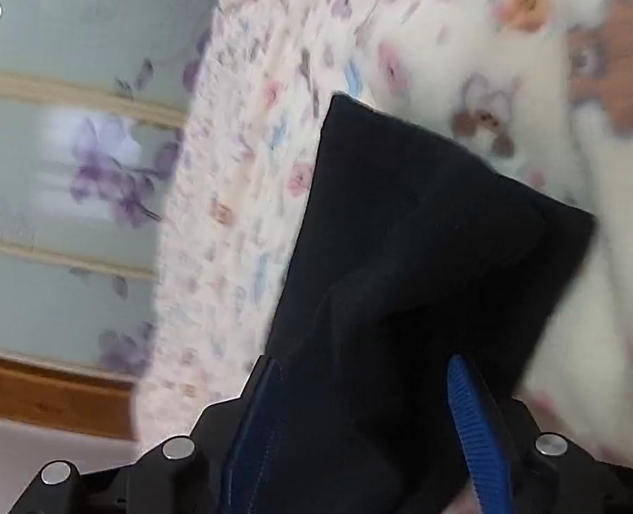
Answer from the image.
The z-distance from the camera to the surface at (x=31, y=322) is 84 inches.
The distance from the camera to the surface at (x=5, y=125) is 68 inches.
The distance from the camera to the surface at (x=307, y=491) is 7 inches.
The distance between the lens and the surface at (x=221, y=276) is 19 inches.
